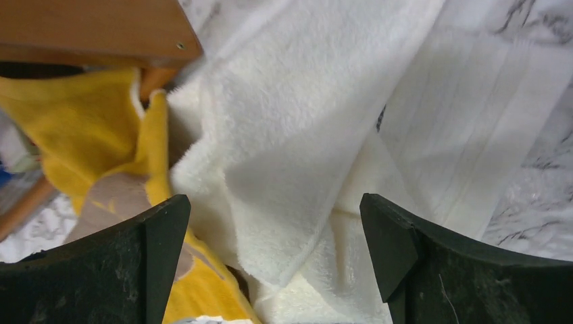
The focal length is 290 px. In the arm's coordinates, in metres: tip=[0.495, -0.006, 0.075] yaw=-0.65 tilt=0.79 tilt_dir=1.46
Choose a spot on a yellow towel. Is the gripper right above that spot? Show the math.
Yellow towel: at (100, 138)
Where the gripper would land: (287, 192)
Gap right in the picture ≈ -0.148 m
Gap up in the picture ≈ 0.022 m
Picture right, in the arm's axes = (cos(yaw), sin(yaw)) = (cos(-0.65), sin(-0.65)) = (0.796, -0.605)
Picture up, in the arm's axes = (-sin(yaw), cos(yaw)) = (0.605, 0.796)
Move = gap right · picture right + gap up · picture up = -0.148 · (0.796, -0.605) + 0.022 · (0.605, 0.796) = (-0.104, 0.107) m
New position = tip + move = (0.495, -0.006) + (-0.104, 0.107) = (0.391, 0.101) m
Length of the move = √((-0.104)² + 0.107²) = 0.149 m
Lined up (within 0.02 m)? 0.149 ≥ 0.02, so no
